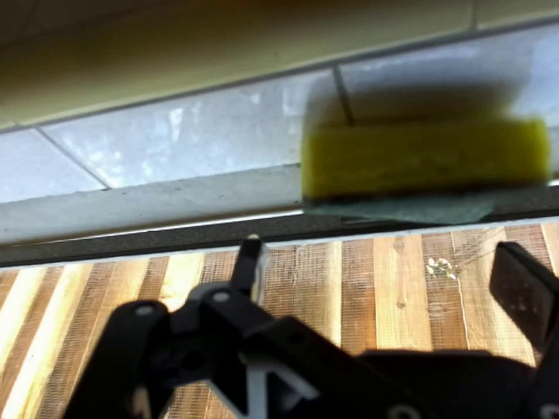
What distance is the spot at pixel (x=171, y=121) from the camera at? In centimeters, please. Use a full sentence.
The depth at the spot at pixel (x=171, y=121) is 14.5 cm.
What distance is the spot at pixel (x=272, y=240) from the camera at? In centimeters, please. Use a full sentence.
The depth at the spot at pixel (x=272, y=240) is 28.0 cm.
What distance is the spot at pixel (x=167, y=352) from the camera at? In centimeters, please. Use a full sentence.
The depth at the spot at pixel (x=167, y=352) is 11.1 cm.
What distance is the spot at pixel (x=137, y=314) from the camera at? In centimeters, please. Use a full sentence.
The depth at the spot at pixel (x=137, y=314) is 10.6 cm.
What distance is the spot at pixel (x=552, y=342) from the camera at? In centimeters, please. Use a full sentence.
The depth at the spot at pixel (x=552, y=342) is 8.9 cm.
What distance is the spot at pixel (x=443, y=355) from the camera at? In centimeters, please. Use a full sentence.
The depth at the spot at pixel (x=443, y=355) is 9.5 cm.
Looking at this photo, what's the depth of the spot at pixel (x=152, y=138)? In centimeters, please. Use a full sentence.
In this image, the depth of the spot at pixel (x=152, y=138) is roughly 15.4 cm.
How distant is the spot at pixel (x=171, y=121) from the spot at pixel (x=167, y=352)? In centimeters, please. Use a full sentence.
The actual distance between the spot at pixel (x=167, y=352) and the spot at pixel (x=171, y=121) is close to 7.5 cm.
